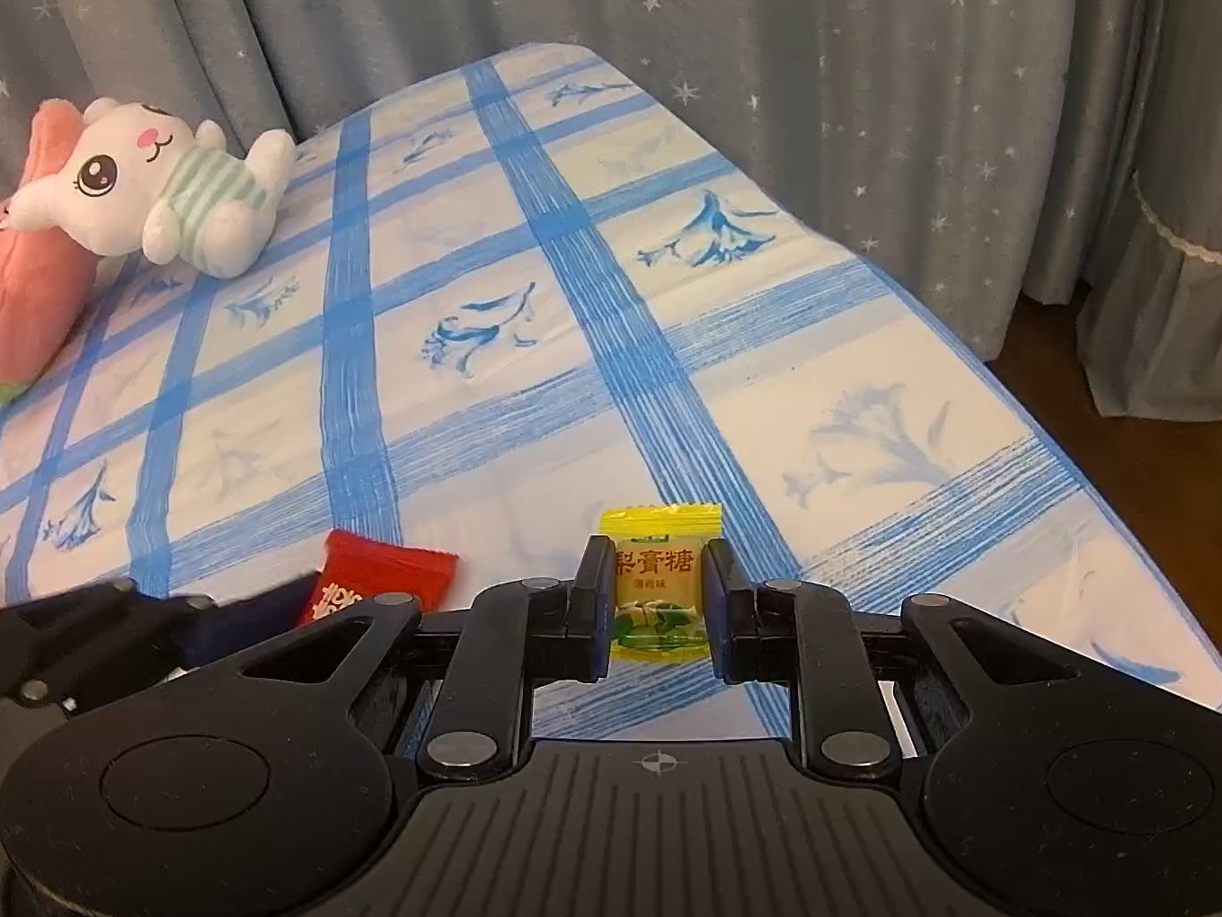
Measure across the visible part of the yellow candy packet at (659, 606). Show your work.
Actual size ≈ 3.4 cm
Edge pixels: (659, 506), (659, 662)
Size in pixels = 662 − 506 = 156 px
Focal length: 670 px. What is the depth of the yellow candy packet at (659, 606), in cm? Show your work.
Depth = focal length × actual size ÷ size in pixels = 670 × 3.4 ÷ 156 = 14.6 cm
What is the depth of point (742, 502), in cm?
21.2
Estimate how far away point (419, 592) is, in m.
0.20
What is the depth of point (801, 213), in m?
0.95
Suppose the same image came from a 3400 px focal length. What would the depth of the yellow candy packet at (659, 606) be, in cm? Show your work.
Depth = focal length × actual size ÷ size in pixels = 3400 × 3.4 ÷ 156 = 74.1 cm
